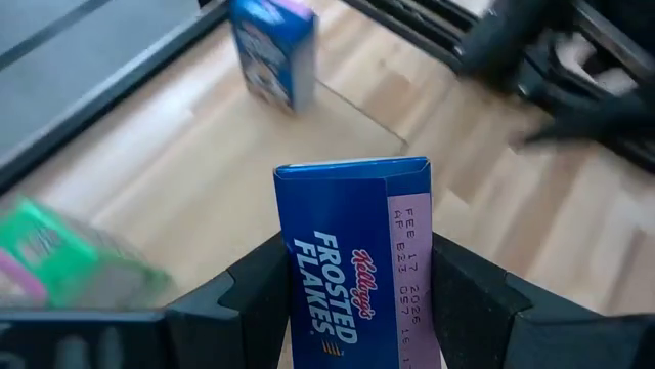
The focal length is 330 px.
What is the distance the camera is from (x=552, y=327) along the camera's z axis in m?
0.050

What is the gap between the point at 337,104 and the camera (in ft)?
1.373

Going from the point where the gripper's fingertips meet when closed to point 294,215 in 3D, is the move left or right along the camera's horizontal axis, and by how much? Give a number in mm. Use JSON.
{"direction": "left", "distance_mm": 19}

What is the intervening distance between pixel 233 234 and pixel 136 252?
0.097 metres

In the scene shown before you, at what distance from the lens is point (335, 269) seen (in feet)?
0.286

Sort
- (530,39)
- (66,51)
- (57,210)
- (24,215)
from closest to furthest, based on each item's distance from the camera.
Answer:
1. (24,215)
2. (57,210)
3. (530,39)
4. (66,51)

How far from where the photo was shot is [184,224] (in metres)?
0.347

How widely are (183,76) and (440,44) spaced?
394 mm

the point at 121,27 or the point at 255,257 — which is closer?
the point at 255,257

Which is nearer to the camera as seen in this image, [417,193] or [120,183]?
[417,193]

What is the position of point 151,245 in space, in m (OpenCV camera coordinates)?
(-0.181, 0.059, 0.335)

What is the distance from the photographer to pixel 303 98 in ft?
1.293

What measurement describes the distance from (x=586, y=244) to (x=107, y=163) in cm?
61.6

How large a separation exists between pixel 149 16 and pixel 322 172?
1.900 meters

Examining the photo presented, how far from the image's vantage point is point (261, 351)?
0.069 meters

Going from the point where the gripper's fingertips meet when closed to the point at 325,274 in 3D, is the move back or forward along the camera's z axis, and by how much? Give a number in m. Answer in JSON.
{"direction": "back", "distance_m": 0.021}

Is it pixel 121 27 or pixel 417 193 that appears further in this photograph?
pixel 121 27

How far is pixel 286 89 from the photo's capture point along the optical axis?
1.197 ft

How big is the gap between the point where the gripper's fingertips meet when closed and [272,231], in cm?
25.5

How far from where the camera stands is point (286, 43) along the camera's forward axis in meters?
0.303

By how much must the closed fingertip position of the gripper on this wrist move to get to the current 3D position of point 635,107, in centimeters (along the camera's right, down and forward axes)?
(16.4, -6.5, 7.8)

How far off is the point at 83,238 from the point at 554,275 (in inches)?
19.09

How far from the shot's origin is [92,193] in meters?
0.393

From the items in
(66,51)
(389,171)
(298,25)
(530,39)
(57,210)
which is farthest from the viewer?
(66,51)

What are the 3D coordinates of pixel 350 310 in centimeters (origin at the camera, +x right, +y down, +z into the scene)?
(0.6, 3.3, 8.9)

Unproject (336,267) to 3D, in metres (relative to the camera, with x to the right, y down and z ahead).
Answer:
(0.002, 0.021, 0.087)

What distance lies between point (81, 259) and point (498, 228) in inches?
16.96
